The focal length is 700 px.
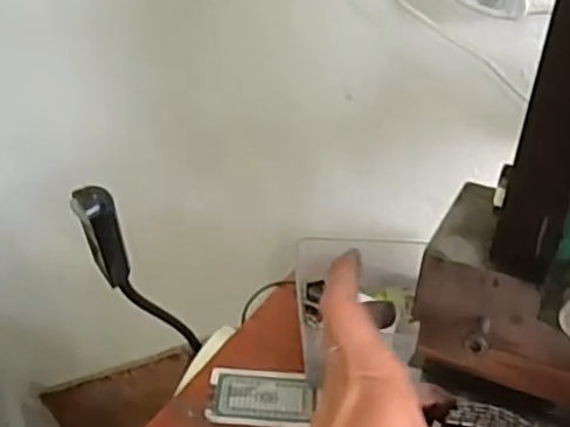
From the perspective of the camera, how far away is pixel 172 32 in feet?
2.417

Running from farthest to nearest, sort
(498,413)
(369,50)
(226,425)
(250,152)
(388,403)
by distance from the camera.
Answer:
(250,152), (369,50), (226,425), (498,413), (388,403)

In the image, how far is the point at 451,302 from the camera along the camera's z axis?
0.289 meters

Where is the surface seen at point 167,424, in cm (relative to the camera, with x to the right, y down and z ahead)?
(-8.2, 14.8, 49.5)

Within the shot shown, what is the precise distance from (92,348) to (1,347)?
0.434 ft

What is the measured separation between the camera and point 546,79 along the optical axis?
9.71 inches

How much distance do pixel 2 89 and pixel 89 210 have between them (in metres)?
0.638

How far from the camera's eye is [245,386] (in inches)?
21.04

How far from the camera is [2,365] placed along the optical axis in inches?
42.15

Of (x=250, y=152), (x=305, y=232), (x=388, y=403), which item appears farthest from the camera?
(x=250, y=152)

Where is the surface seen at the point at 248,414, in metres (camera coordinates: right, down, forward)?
(-0.027, 0.147, 0.514)

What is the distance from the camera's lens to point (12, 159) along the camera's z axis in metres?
0.954

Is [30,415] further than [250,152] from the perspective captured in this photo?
Yes

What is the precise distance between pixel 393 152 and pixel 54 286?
60.5 centimetres

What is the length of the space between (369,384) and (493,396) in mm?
127

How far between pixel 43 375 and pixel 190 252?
0.417m

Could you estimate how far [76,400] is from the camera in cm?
95.9

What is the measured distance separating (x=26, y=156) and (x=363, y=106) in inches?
20.89

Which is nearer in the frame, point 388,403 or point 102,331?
point 388,403

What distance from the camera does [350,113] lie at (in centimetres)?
64.1

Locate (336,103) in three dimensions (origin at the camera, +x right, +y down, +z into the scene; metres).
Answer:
(0.048, -0.102, 0.644)

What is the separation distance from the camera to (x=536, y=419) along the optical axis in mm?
357

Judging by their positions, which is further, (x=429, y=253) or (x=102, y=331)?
(x=102, y=331)
